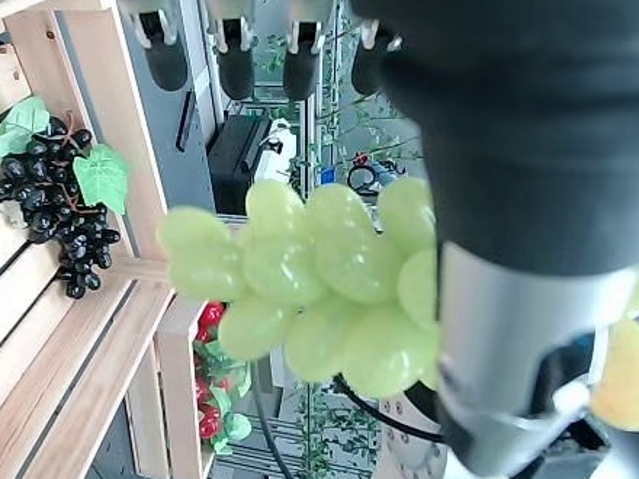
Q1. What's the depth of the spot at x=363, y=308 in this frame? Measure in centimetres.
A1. The estimated depth of the spot at x=363, y=308 from the camera is 13.5 centimeters.

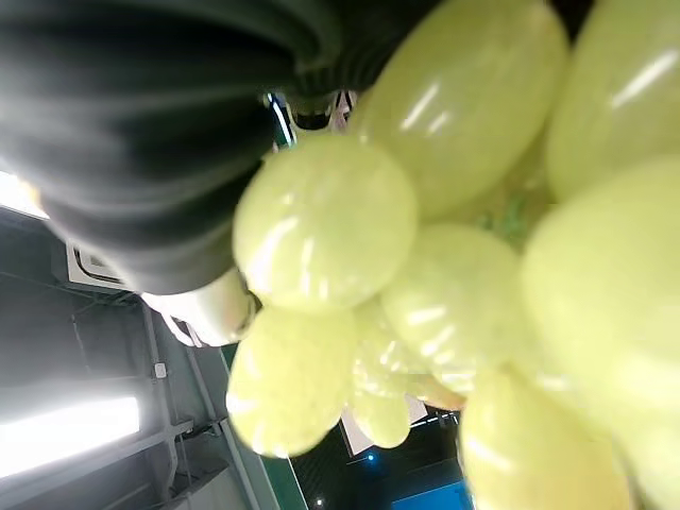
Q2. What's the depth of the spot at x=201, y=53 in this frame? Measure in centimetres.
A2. The estimated depth of the spot at x=201, y=53 from the camera is 4.4 centimeters.

